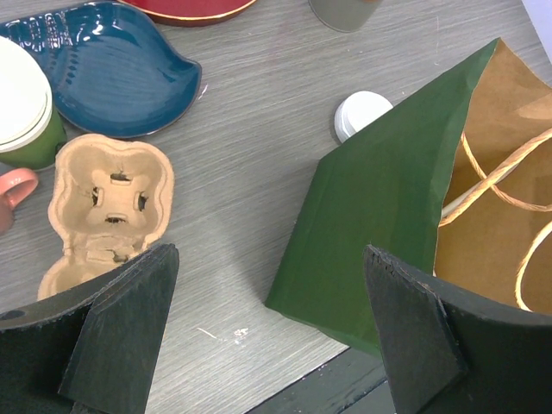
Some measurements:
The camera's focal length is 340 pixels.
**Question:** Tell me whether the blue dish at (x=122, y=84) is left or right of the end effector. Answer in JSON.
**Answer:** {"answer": "left"}

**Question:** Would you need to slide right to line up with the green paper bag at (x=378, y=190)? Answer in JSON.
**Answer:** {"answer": true}

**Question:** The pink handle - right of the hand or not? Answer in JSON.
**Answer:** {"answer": false}

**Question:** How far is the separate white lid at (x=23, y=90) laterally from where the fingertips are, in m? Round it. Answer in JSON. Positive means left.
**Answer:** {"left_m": 0.19}

